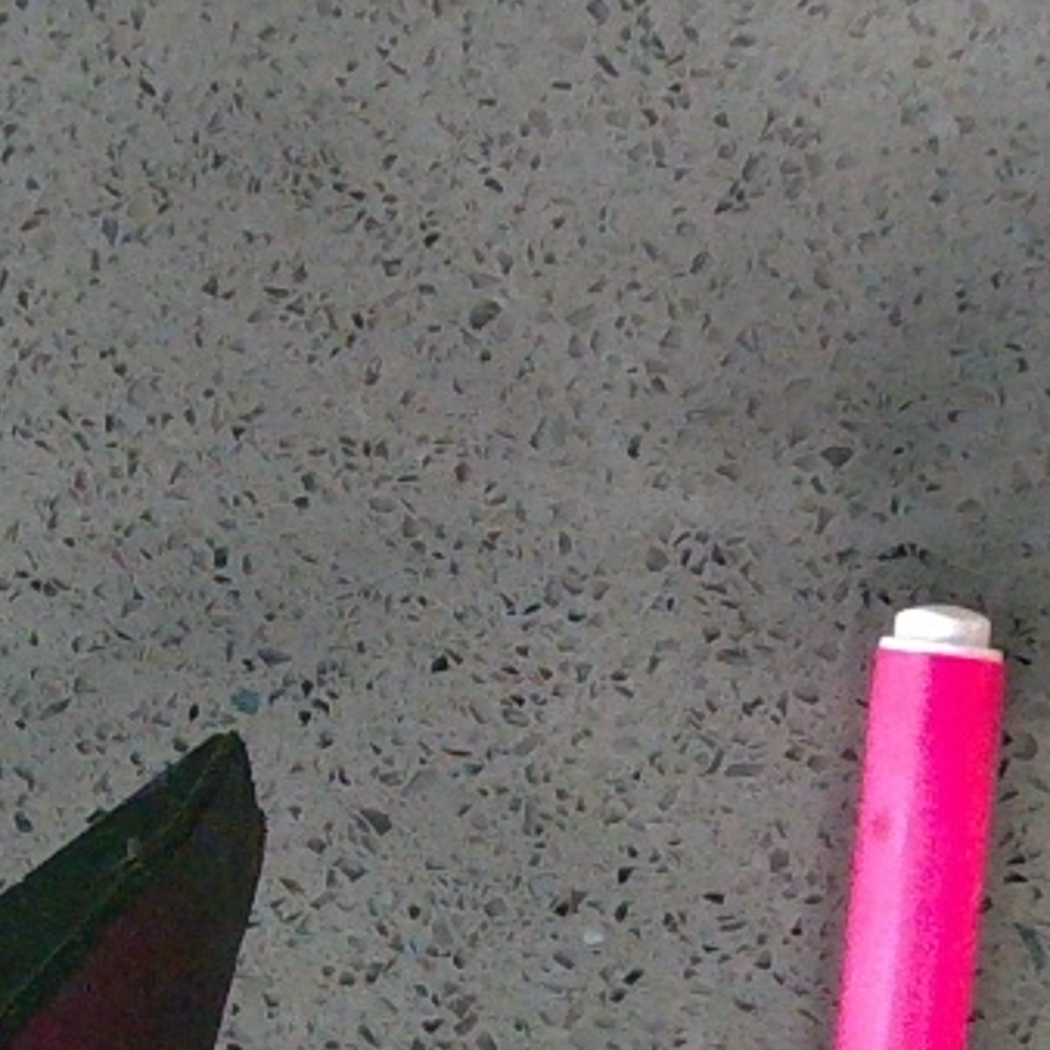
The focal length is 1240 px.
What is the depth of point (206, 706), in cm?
16.9
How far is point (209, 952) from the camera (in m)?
0.09
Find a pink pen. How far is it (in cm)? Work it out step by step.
Pixel: (921, 952)
Opposite edges: (845, 913), (978, 927)
Size in the image = √((978 - 845)² + (927 - 913)²) = 134 px
Actual size ≈ 1.6 cm
Distance from the camera = focal length · actual size / size in the image = 1240 · 1.6 / 134 = 14.8 cm
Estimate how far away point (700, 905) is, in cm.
15.9
